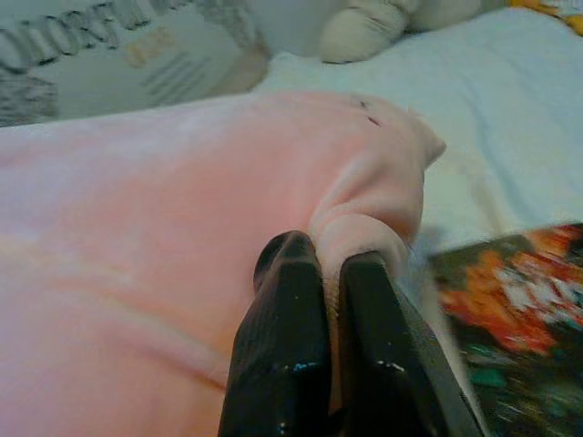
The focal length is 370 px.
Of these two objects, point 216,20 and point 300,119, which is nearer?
point 300,119

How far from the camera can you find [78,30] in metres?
0.55

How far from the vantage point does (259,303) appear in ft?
0.23

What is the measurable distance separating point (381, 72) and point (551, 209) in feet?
1.93

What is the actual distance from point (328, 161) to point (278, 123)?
1.36 inches

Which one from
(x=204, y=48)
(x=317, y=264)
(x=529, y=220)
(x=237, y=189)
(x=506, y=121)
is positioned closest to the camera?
(x=317, y=264)

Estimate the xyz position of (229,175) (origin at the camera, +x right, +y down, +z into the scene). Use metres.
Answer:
(-0.024, -0.016, 0.139)

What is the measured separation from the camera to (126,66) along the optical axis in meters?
0.62

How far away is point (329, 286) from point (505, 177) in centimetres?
45.5

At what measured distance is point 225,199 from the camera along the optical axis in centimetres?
13.1

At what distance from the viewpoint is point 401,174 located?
0.465 feet

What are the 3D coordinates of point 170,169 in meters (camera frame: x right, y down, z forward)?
(-0.046, -0.018, 0.139)

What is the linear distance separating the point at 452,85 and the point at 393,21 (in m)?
0.31

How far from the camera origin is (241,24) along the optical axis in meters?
0.99

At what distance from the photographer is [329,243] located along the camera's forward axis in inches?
3.43

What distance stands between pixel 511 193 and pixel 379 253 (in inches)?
16.37

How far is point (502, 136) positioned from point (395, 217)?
0.50m

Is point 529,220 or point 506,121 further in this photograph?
point 506,121

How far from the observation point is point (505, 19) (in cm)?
96.1

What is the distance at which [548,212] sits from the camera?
38.8 cm

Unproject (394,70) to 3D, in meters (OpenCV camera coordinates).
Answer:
(0.240, -0.345, 0.858)

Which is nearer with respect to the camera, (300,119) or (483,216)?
(300,119)

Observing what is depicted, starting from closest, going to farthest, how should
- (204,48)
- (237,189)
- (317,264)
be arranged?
(317,264) → (237,189) → (204,48)
